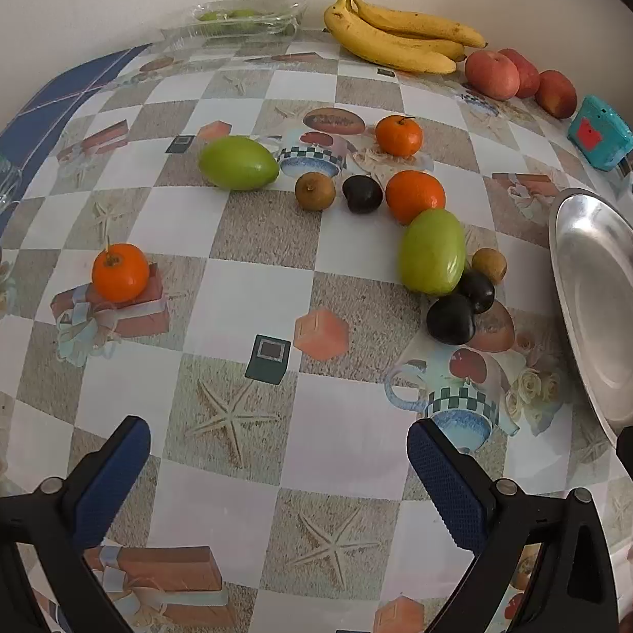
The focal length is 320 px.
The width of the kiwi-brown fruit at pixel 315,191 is 0.026 meters.
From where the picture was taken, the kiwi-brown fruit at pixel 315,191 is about 0.179 meters away.
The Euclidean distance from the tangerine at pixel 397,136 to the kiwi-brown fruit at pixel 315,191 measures 0.089 meters.
